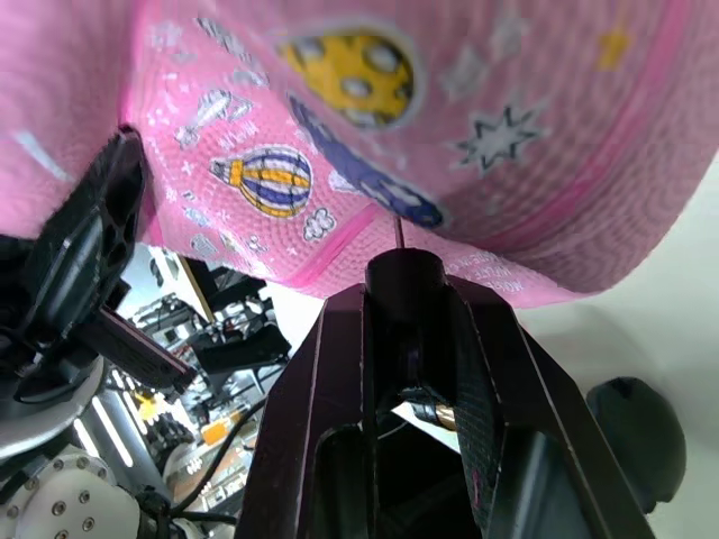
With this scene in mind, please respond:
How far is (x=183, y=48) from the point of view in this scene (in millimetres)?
86

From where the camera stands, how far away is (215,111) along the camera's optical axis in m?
0.100

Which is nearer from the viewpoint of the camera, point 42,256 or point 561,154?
point 561,154

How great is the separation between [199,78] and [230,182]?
0.026 m

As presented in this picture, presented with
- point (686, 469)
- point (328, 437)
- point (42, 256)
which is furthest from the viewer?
point (686, 469)

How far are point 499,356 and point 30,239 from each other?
0.104m

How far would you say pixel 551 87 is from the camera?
0.059 m

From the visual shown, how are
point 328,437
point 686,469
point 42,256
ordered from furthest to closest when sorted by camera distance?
point 686,469
point 42,256
point 328,437

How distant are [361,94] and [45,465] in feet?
0.645

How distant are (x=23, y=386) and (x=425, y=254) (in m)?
0.110

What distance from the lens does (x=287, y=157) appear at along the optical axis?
0.347 feet

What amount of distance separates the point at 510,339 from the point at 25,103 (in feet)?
0.290

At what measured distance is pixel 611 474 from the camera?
0.055 meters

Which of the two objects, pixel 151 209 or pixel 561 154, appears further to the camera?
pixel 151 209

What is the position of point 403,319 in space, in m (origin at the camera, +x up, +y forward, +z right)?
(-0.010, 0.081, 0.008)

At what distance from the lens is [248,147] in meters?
0.105

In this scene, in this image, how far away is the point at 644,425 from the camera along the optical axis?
15.6cm

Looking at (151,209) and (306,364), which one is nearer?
(306,364)

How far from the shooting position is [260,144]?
0.104 meters

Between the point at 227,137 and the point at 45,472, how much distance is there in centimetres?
17.1

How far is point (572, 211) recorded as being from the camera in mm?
63

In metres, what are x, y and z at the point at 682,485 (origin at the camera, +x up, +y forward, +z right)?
(-0.084, 0.162, 0.123)

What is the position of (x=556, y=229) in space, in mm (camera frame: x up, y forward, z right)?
(5, 65, 30)
